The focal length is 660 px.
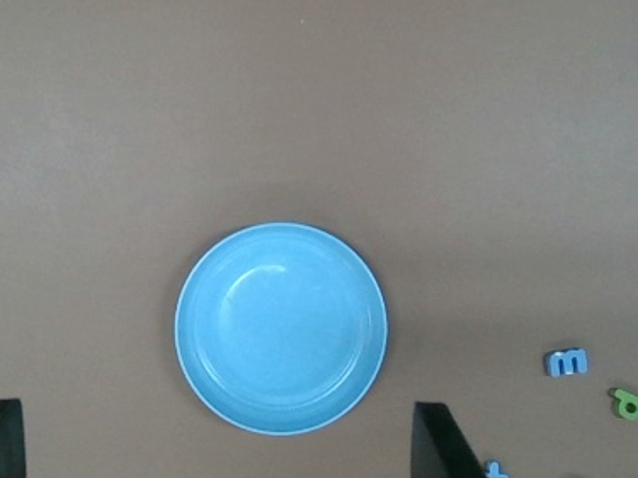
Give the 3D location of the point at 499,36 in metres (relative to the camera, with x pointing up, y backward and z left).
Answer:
(0.204, -0.664, -0.180)

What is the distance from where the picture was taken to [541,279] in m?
0.682

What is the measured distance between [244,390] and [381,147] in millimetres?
272

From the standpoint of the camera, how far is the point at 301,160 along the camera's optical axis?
64.6cm

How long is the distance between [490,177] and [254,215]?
238 millimetres

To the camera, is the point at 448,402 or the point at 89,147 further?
the point at 448,402

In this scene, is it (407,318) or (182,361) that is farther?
(407,318)

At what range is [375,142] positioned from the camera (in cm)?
65.4

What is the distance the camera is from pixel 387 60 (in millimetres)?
651

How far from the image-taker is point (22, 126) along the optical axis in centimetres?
61.1

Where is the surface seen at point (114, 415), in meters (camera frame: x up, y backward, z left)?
(-0.171, -0.636, 0.198)

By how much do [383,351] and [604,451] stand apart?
0.806ft

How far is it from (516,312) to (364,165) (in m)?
0.209

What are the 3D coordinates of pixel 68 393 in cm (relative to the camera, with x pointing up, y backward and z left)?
(-15.0, -63.0, 24.2)

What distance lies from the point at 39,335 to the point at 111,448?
12.9 centimetres

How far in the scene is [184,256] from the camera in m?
0.637

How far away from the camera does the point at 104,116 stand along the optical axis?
0.620 meters

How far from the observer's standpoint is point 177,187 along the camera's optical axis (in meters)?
0.632

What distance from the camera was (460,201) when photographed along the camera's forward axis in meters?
0.668

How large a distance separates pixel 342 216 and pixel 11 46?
0.365m
